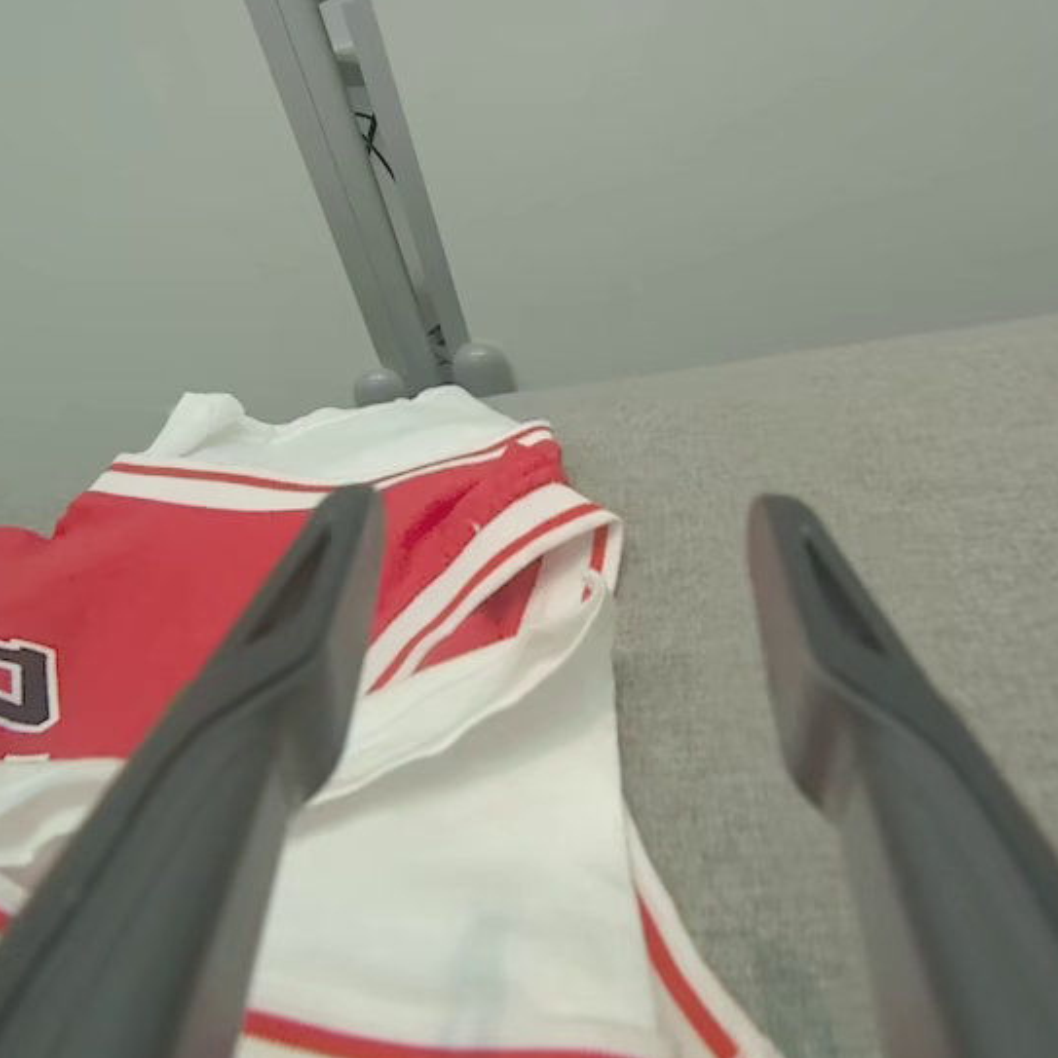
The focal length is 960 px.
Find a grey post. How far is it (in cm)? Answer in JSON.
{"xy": [328, 88], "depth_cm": 57.9}
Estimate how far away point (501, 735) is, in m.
0.19
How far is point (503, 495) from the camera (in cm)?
25.6
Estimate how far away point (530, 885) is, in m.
0.17
